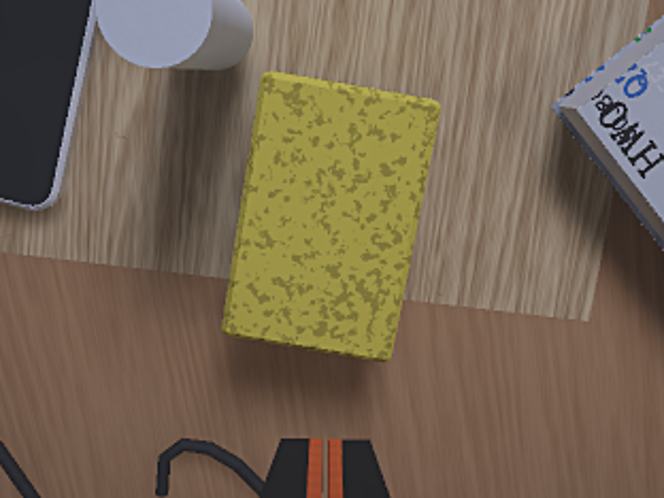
**So which is further, the cylinder at pixel 171,13 or the sponge at pixel 328,216?**
The sponge.

**camera to pixel 90,416 distance pls**
~11.1 inches.

**What's the depth of pixel 467,52 in this frame?**
~9.7 inches.

**Work out whether pixel 186,160 or pixel 326,135 is the more distant one.**
Pixel 186,160.

